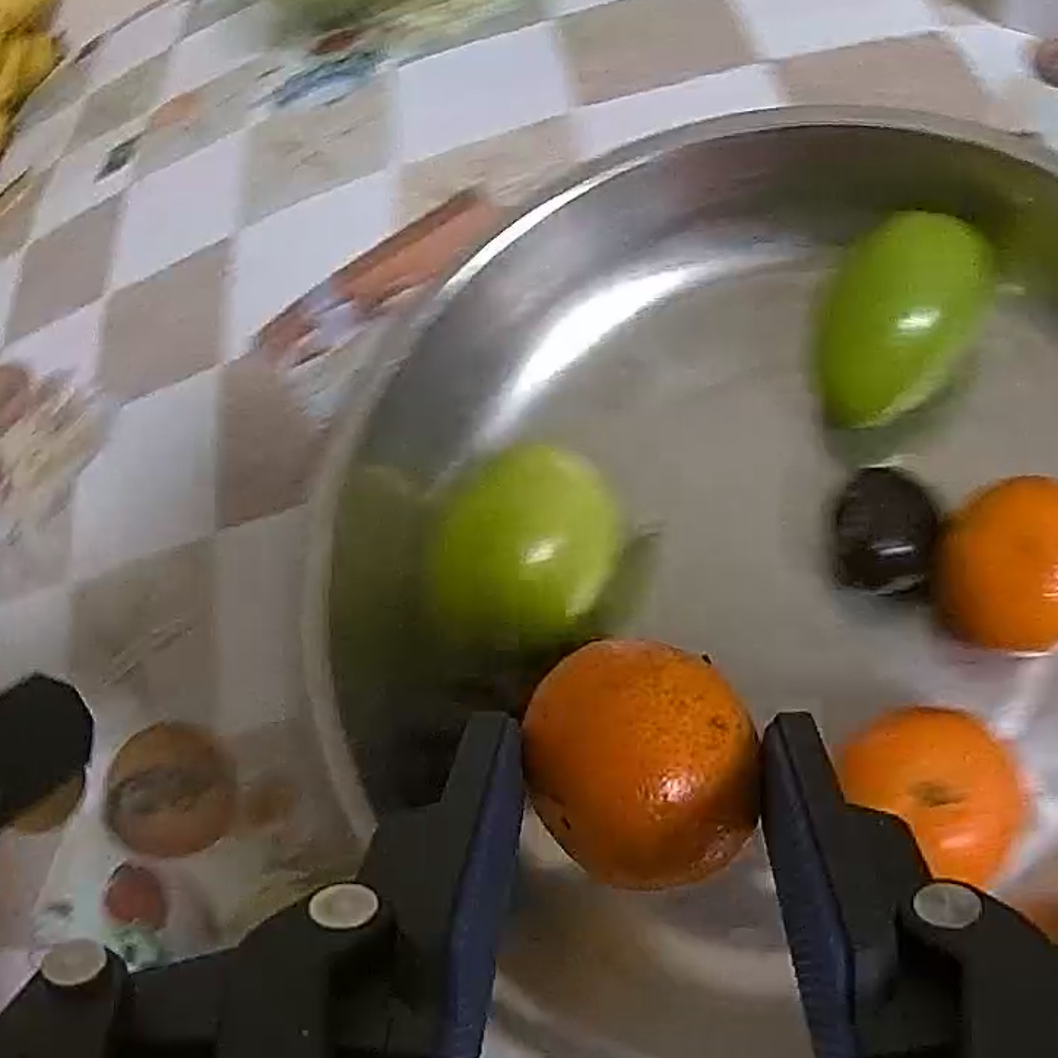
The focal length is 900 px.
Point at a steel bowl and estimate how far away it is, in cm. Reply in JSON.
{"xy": [639, 319], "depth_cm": 23.8}
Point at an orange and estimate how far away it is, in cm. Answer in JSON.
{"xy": [639, 747], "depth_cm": 11.2}
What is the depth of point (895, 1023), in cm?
6.8
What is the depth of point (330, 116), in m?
0.312
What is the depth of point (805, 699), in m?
0.191
